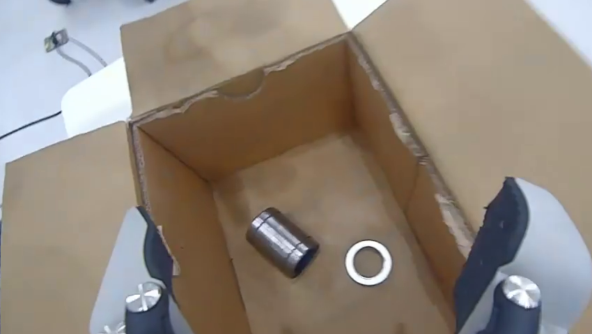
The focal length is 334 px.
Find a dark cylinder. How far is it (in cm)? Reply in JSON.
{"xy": [281, 241], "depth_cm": 35.6}
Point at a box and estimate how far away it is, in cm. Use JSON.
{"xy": [178, 160], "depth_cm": 37.1}
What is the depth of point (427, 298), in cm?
35.4
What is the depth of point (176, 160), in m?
0.365
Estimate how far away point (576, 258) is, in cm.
7.6
